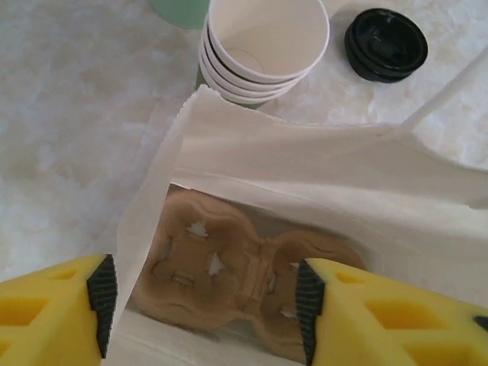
Is the breadth of the loose black lid smaller than 140 millimetres? (yes/no)
Answer:
yes
